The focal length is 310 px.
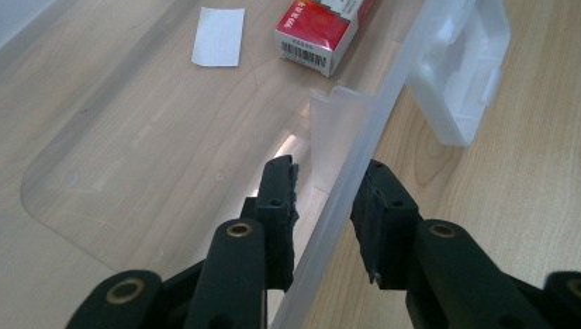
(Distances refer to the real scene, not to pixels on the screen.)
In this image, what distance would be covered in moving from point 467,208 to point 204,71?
186 mm

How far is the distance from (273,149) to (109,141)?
0.10m

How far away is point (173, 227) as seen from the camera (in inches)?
6.77

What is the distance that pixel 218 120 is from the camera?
196 mm

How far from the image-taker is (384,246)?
0.07m

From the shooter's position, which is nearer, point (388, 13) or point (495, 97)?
point (495, 97)

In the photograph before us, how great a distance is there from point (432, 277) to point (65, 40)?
279 millimetres

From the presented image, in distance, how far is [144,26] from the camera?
0.745 ft

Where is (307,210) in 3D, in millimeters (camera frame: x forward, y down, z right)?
(172, 26, 9)

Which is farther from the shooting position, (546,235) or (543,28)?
(543,28)

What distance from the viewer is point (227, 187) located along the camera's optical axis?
0.588 feet

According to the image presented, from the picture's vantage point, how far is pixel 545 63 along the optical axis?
0.20 meters

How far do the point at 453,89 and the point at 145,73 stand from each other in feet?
0.63

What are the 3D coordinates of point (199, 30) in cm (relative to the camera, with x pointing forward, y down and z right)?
(22.3, -9.8, -6.7)

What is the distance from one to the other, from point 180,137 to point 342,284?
129 millimetres

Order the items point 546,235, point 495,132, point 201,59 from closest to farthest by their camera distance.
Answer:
point 546,235, point 495,132, point 201,59

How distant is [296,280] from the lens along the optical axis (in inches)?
3.08

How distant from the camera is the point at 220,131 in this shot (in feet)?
0.63

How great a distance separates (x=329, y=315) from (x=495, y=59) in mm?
142

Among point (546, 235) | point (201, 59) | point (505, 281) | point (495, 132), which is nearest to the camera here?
point (505, 281)

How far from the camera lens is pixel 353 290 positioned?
0.515 ft

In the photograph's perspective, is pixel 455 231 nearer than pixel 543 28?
Yes

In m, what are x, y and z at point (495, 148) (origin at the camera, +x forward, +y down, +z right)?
(0.182, -0.010, 0.124)
